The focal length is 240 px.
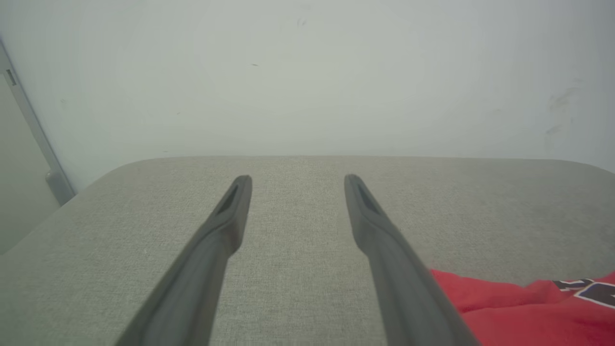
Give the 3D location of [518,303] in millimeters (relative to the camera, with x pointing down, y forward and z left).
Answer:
(123, 195, -186)

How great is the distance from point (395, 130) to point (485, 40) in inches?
11.47

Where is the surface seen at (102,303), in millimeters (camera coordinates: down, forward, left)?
(132, 211, 192)

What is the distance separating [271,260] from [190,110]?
0.507m

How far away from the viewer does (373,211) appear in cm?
8.5

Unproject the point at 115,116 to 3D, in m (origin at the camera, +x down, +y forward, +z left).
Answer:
(-0.129, 0.614, 0.512)

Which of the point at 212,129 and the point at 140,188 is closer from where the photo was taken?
the point at 140,188

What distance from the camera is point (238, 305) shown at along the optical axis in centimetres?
21.2

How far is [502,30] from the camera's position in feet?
1.742

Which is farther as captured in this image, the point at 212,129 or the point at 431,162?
the point at 212,129

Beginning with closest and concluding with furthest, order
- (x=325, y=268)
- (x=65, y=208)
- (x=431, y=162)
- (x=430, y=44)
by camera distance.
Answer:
(x=325, y=268), (x=65, y=208), (x=431, y=162), (x=430, y=44)

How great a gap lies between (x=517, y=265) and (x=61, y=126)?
1.019 meters

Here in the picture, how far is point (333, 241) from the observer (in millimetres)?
278

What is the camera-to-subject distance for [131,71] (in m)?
0.562

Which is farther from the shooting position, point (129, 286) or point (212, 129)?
point (212, 129)

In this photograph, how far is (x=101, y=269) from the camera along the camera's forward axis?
0.797 feet

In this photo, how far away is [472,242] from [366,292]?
15.4 centimetres

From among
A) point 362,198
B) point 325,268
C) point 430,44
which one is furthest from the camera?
point 430,44

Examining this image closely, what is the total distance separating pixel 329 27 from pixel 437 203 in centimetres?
43.0

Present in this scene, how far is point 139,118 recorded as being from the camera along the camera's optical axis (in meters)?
0.618

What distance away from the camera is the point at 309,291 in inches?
8.89

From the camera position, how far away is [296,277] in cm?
23.8

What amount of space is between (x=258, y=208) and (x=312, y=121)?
355 millimetres
